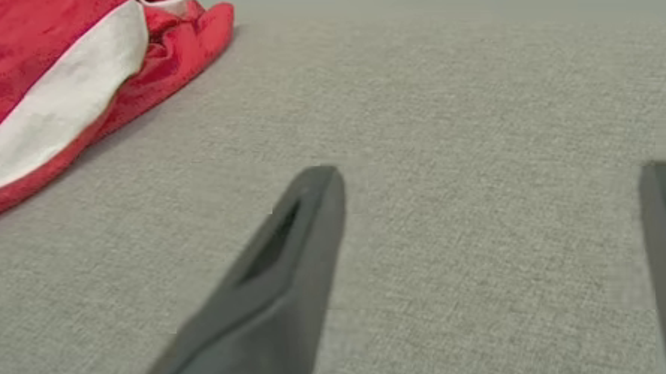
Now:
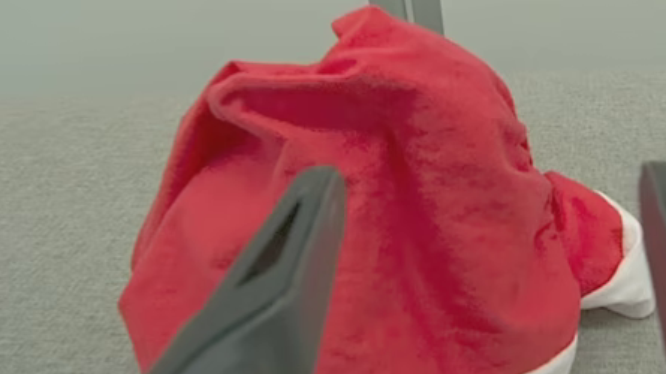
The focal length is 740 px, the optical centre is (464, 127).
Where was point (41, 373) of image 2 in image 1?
[437, 343]
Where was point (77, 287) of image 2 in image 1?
[460, 241]
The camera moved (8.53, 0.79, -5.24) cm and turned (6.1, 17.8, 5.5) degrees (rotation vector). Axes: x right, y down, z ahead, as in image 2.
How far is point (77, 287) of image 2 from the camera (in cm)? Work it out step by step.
Same point in image 1: (460, 241)
Lens distortion: small
Without the rotation = (460, 241) rotated by (-6.1, -17.8, -5.5) degrees = (235, 343)
Parallax in x = 235 - 77 = 158 px
Pixels from centre = 235 - 464 = -229 px
Depth = (focal length * move right - pixels from centre * move ahead) / parallax = (740 * 8.53 - (-229) * (-5.24)) / 158 = (6312.2 - 1199.96) / 158 = 5112.24 / 158 = 32.4 cm
